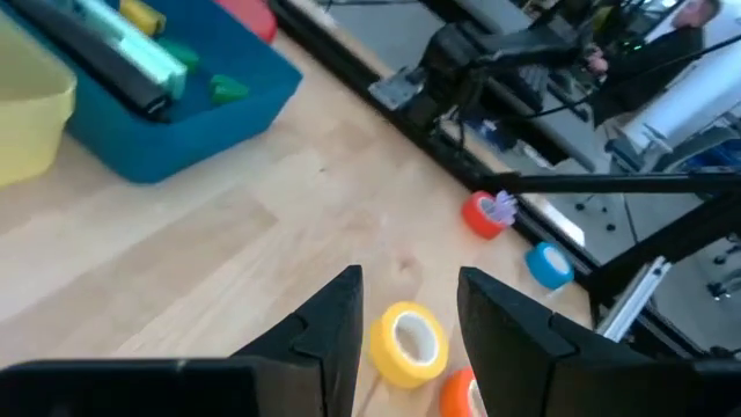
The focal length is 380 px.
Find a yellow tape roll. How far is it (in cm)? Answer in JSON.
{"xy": [408, 336], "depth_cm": 31.8}
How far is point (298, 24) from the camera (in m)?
0.565
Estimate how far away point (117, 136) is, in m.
0.244
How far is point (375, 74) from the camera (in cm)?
58.5
